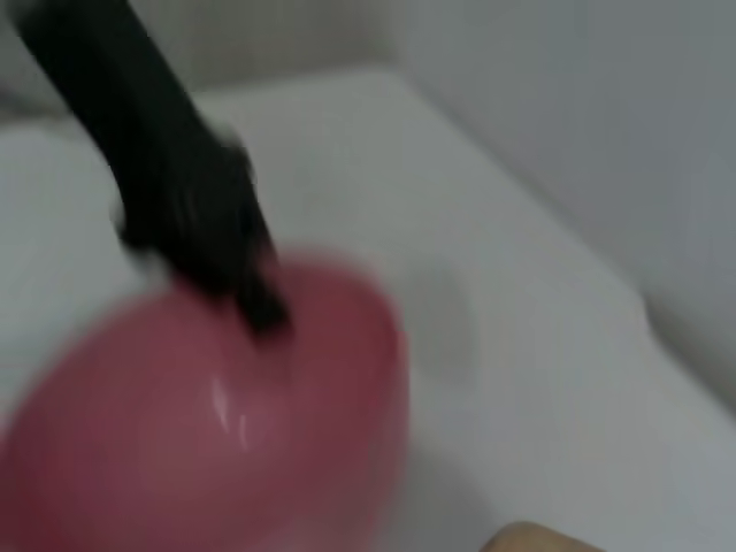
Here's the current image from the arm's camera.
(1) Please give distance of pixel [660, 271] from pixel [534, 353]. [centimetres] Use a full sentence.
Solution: Measured in 3D, the distance from pixel [660, 271] to pixel [534, 353] is 10.5 cm.
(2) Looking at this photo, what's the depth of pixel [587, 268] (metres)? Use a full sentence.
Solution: The range from the camera to pixel [587, 268] is 0.522 m.
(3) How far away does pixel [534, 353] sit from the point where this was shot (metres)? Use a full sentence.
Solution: The camera is separated from pixel [534, 353] by 0.452 m.
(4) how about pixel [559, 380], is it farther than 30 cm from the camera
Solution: Yes
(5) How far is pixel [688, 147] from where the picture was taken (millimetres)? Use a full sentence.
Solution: In this image, the depth of pixel [688, 147] is roughly 423 mm.
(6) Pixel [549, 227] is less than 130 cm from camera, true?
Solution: Yes
